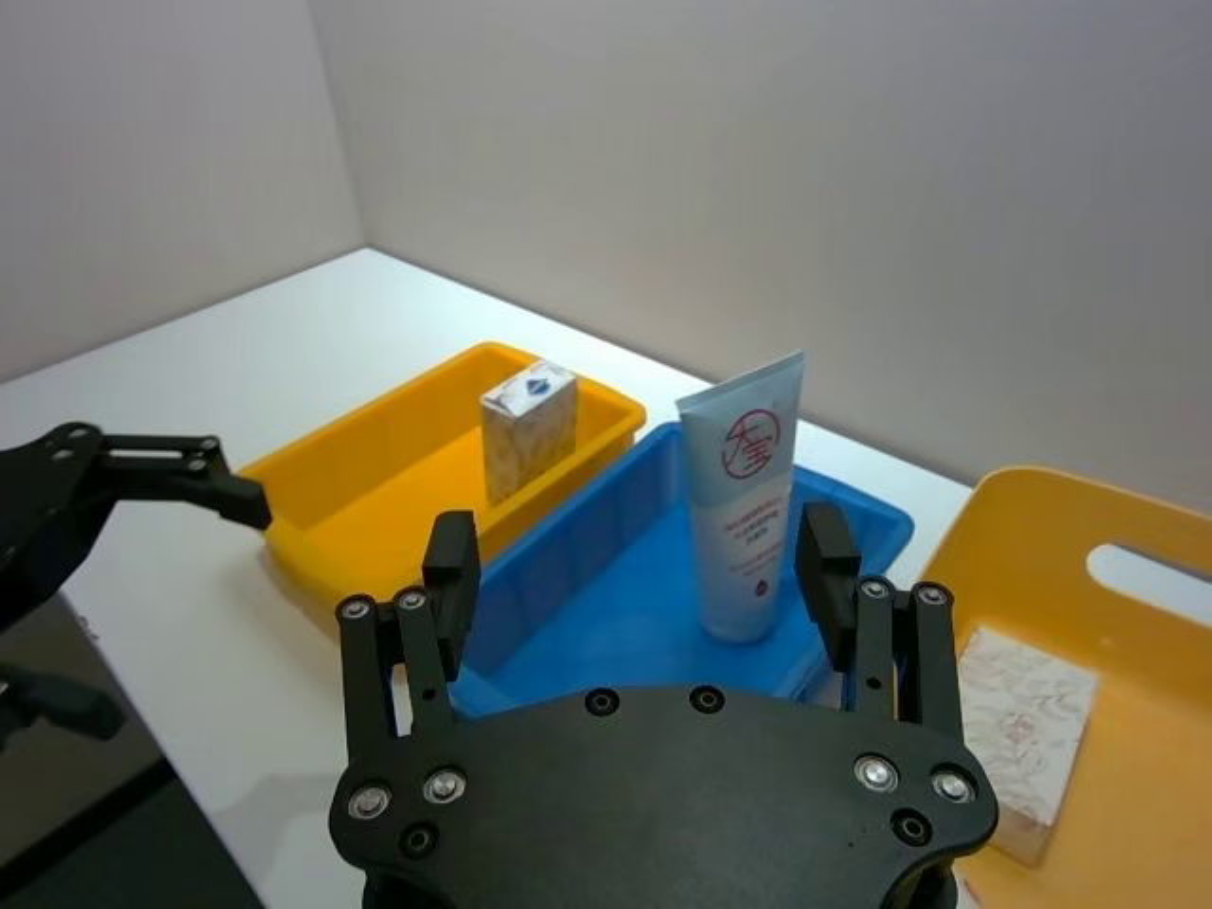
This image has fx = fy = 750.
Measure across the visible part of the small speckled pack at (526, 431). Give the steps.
Real size: about 6.4 cm
Edges: (484, 435), (575, 428)
Size in pixels = sqrt((575 - 484)^2 + (435 - 428)^2) = 91 px
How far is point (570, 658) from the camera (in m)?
0.449
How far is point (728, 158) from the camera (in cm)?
54.7
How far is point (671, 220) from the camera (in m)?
0.615
